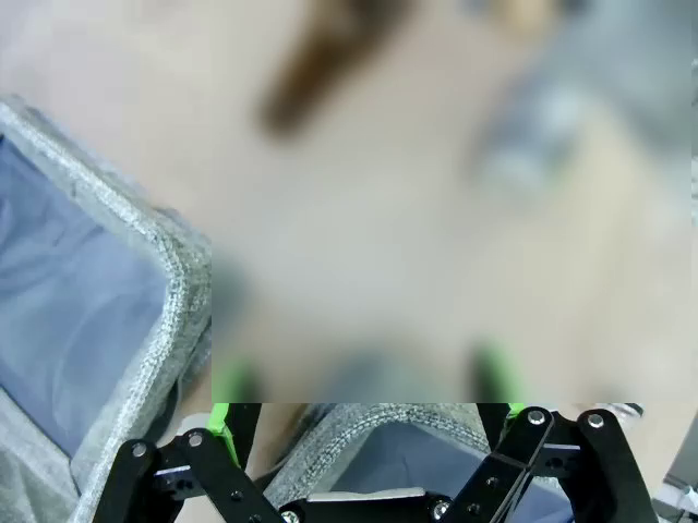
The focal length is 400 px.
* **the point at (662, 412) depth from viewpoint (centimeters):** 27
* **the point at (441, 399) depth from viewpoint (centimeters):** 25
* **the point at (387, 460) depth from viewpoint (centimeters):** 23
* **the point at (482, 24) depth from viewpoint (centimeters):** 28
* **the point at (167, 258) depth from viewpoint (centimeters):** 13
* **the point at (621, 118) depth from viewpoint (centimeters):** 29
